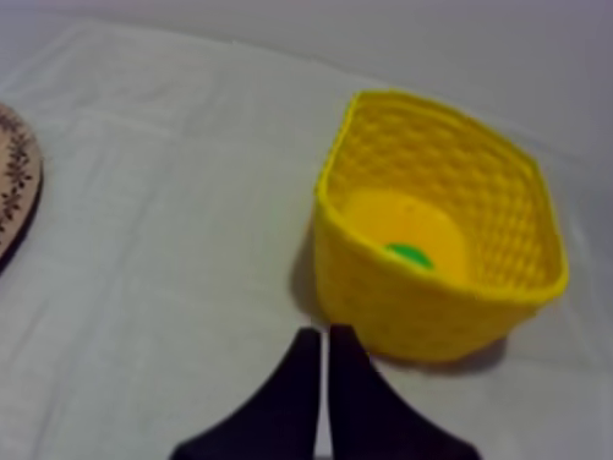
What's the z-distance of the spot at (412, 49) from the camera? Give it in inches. 24.7 in
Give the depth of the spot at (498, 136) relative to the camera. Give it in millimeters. 392 mm
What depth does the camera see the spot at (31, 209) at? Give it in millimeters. 335 mm
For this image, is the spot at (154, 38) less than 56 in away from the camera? yes
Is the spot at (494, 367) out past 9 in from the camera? yes
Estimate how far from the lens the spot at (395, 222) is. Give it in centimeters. 43.2 cm
